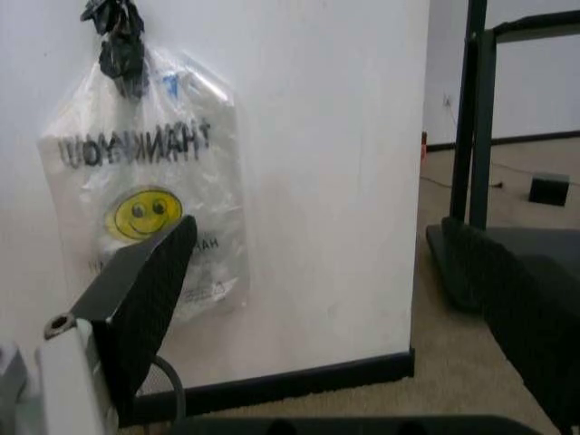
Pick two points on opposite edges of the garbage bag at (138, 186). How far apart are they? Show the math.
True size: about 31.4 cm
Edge pixels: (52, 193), (239, 178)
Size in the image = sqrt((239 - 52)^2 + (193 - 178)^2) = 188 px
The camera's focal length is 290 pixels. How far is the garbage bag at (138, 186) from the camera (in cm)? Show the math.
Depth = focal length * true size / size in the image = 290 * 31.4 / 188 = 48.4 cm
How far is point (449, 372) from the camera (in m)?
0.68
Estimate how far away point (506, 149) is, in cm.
259.3
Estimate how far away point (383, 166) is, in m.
0.56
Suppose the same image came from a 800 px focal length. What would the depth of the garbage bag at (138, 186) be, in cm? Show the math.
Depth = focal length * true size / size in the image = 800 * 31.4 / 188 = 133.6 cm
